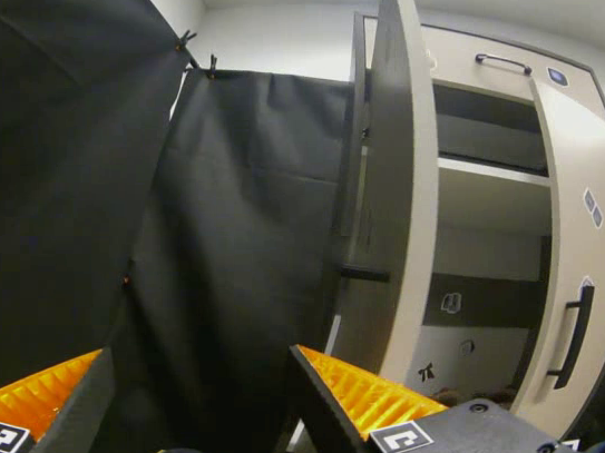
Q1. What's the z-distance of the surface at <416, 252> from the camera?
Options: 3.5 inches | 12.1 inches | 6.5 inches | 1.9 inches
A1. 6.5 inches

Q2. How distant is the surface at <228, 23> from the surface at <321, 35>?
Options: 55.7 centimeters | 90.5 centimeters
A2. 55.7 centimeters

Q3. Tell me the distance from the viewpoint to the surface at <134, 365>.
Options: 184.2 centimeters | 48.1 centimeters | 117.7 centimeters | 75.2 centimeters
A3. 75.2 centimeters

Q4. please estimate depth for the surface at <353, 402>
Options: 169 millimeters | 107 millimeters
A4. 107 millimeters

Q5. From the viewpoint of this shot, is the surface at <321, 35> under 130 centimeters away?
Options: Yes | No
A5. No

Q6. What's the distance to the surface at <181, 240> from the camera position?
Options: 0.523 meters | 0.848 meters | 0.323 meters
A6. 0.848 meters

